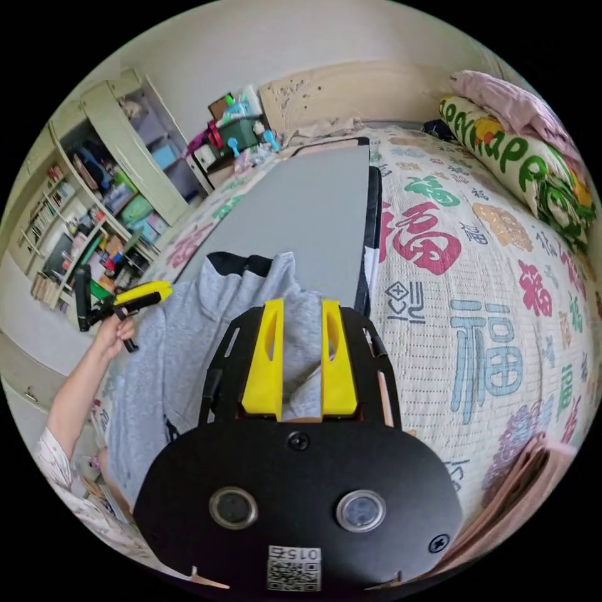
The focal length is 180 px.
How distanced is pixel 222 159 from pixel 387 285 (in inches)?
99.28

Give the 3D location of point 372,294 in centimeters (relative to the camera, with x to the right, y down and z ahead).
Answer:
(13.8, -2.2, 30.7)

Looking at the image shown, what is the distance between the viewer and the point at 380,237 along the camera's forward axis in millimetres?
368

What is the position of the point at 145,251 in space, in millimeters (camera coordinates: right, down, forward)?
(-2369, -863, 2083)

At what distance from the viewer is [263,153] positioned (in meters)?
1.259

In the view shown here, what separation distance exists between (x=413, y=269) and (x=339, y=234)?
0.188 meters

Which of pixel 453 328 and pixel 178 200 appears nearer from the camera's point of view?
pixel 453 328

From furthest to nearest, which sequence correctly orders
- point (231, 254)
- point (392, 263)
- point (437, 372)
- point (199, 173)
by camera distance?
point (199, 173) → point (231, 254) → point (392, 263) → point (437, 372)

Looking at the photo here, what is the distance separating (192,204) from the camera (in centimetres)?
262.2

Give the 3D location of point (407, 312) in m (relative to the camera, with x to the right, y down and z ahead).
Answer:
(0.194, 0.011, 0.276)

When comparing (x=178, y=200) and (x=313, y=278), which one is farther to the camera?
(x=178, y=200)

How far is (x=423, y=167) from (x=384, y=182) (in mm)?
288

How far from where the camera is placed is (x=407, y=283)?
0.300 m

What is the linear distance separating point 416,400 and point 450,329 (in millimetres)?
135

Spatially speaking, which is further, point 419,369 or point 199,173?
point 199,173

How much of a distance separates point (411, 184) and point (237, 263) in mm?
640

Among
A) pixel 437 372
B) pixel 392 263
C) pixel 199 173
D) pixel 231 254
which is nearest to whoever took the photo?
pixel 437 372

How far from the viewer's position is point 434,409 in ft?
0.628

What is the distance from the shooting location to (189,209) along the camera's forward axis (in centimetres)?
260.7

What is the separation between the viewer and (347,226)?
16.02 inches

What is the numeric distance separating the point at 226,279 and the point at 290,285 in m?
0.186

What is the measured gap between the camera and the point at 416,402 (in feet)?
0.681

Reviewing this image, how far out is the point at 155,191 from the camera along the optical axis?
1.900 meters
